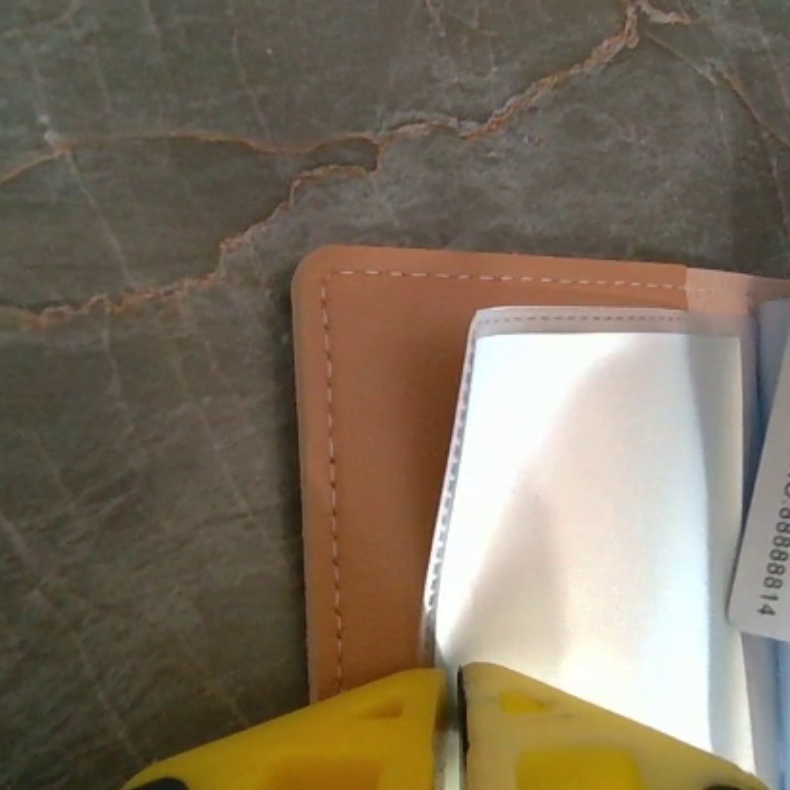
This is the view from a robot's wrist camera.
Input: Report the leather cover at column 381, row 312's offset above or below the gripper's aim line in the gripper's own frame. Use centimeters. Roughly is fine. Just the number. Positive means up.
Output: 4
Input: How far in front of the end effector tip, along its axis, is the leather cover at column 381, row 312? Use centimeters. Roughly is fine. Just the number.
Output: 2
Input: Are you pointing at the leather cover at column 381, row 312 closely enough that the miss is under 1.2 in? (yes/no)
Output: no
